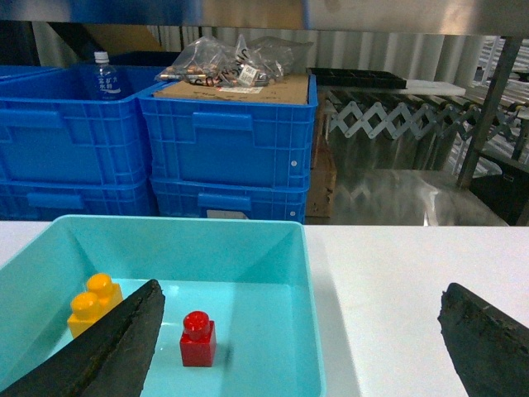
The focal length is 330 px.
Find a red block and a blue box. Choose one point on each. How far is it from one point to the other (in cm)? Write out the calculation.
Red block: pixel (197, 341), depth ≈ 33.4 cm
Blue box: pixel (240, 144), depth ≈ 60.6 cm
Gap in the image plane ≈ 25.0 cm
Depth gap = 60.6 - 33.4 = 27.2 cm
Total distance = sqrt(gap in the image plane^2 + depth gap^2) = sqrt(25.0^2 + 27.2^2) = 36.9 cm
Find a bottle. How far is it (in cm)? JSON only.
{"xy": [107, 78], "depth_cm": 85.0}
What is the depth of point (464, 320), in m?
0.09
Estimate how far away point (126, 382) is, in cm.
7.8
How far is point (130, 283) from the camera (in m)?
0.46
